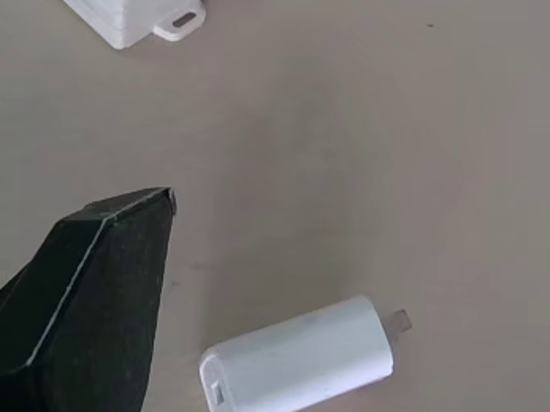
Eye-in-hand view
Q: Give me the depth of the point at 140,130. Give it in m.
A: 0.195 metres
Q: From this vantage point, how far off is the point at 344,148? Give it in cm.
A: 20.9 centimetres
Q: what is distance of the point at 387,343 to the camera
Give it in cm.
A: 17.2 centimetres
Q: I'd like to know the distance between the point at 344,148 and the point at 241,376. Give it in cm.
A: 8.3 centimetres
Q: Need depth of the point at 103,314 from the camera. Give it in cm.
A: 7.5 centimetres
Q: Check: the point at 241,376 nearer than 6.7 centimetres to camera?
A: No
